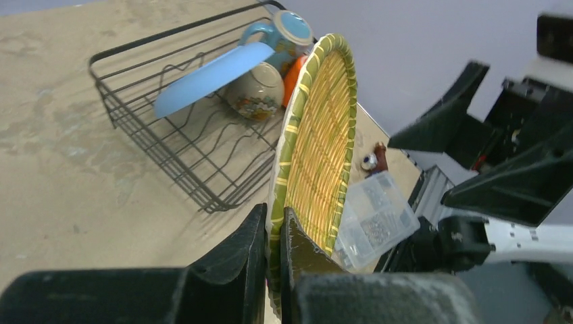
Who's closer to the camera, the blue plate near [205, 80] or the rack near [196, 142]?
blue plate
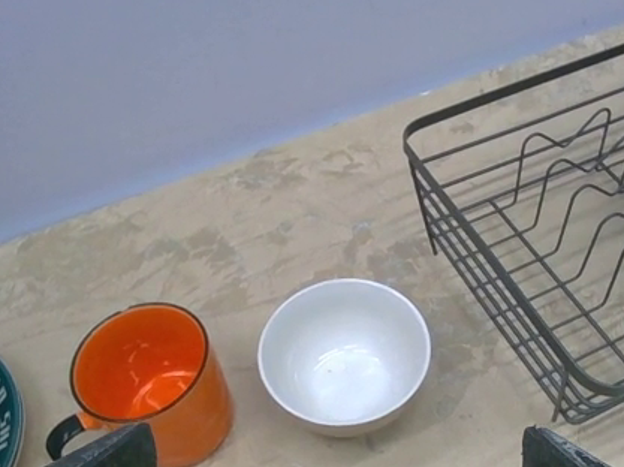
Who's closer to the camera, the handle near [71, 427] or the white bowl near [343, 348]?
handle
